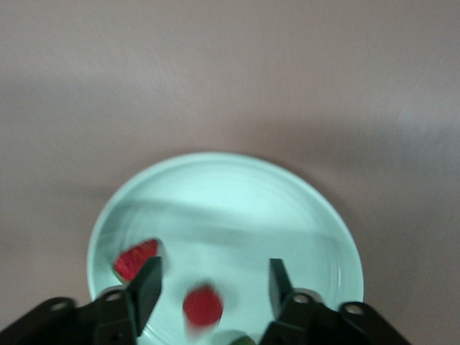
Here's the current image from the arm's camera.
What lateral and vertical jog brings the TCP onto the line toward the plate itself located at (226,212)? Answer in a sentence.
Pointing the fingers straight at the plate itself calls for a shift of 6 millimeters to the right and 30 millimeters up.
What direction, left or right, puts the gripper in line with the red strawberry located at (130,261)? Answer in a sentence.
In this image, the red strawberry located at (130,261) sits on the gripper's left.
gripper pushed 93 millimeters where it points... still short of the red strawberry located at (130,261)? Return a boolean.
False
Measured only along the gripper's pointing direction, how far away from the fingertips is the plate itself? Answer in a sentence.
For the fingertips to be even with the plate itself, the arm must advance 50 millimeters.
